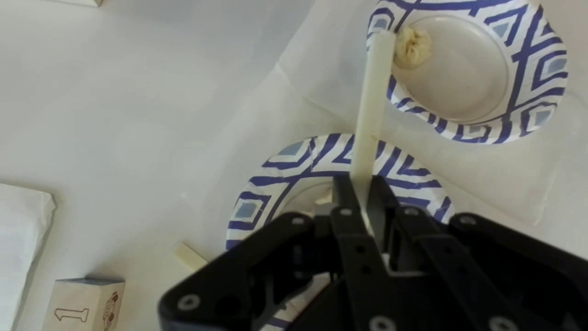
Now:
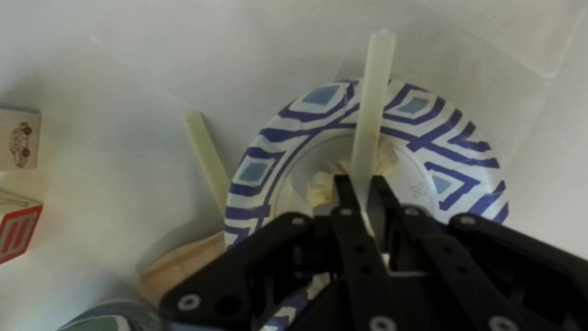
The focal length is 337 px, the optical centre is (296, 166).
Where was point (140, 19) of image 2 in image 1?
[210, 202]
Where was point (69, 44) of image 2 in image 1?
[155, 224]
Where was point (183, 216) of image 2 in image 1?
out of view
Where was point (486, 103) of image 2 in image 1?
hidden
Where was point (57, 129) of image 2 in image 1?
[138, 293]
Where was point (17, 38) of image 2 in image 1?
[118, 222]
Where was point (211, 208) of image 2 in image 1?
out of view
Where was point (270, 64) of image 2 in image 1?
hidden
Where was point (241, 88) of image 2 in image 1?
hidden
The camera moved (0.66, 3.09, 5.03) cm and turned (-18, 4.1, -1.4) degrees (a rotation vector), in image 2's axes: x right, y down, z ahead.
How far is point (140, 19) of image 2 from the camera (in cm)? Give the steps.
In image 1: (210, 202)
Lens distortion: small
With the camera's turn undone = (210, 202) rotated by (18, -4.1, 1.4) degrees = (182, 92)
Parallax in y = 92 - 19 = 73 px
Pixels from centre = 92 - 166 = -74 px
Depth = (focal length × move down - pixels from centre × move ahead) / parallax = (337 × 3.09 - (-74) × 5.03) / 73 = (1041.33 - (-372.22)) / 73 = 1413.55 / 73 = 19.4 cm
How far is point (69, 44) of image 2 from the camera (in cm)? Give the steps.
In image 1: (155, 224)
Lens distortion: small
With the camera's turn undone = (155, 224) rotated by (18, -4.1, 1.4) degrees = (126, 113)
Parallax in y = 113 - 44 = 69 px
Pixels from centre = 113 - 166 = -53 px
Depth = (focal length × move down - pixels from centre × move ahead) / parallax = (337 × 3.09 - (-53) × 5.03) / 69 = (1041.33 - (-266.59)) / 69 = 1307.92 / 69 = 19.0 cm
